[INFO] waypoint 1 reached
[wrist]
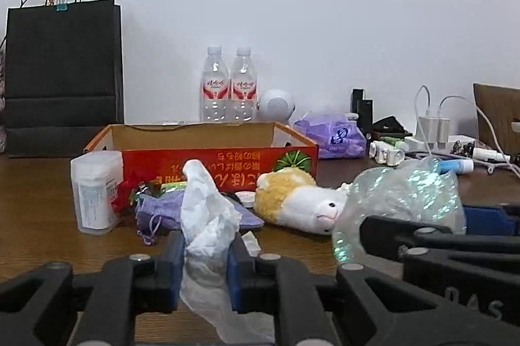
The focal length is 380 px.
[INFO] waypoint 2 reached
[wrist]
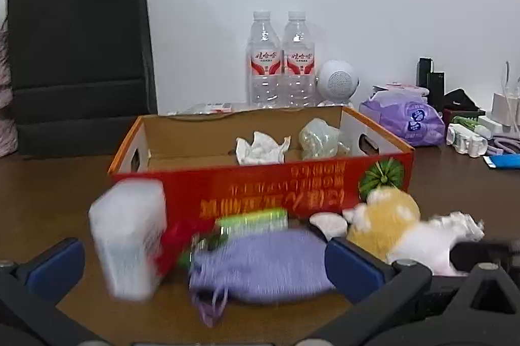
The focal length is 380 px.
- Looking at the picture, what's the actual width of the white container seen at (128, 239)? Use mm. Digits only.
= 50
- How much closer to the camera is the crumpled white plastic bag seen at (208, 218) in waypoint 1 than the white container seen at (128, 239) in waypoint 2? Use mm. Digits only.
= 124
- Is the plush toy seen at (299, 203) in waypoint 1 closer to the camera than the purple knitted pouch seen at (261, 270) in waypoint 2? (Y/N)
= N
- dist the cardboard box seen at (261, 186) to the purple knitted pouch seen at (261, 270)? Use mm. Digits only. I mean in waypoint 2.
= 121
